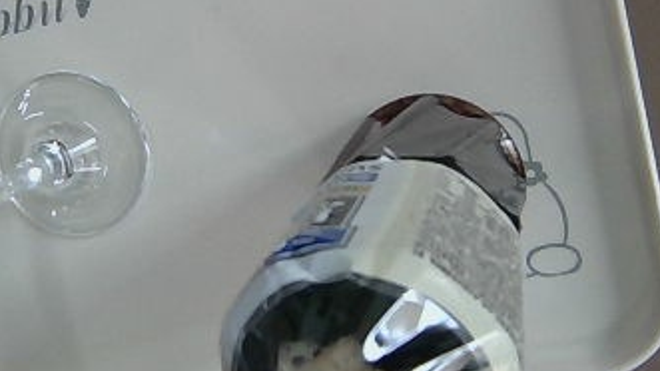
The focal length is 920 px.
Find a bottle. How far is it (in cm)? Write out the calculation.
Position in the image: (373, 338)
Opposite edges: (224, 329), (521, 333)
Span in the image = sqrt((521 - 224)**2 + (333 - 329)**2) = 297 px
Actual span ~ 5.9 cm
Depth = focal length * actual span / span in the image = 920 * 5.9 / 297 = 18.3 cm
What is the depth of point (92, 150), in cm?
38.0
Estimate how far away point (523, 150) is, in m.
0.334
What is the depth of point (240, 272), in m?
0.373
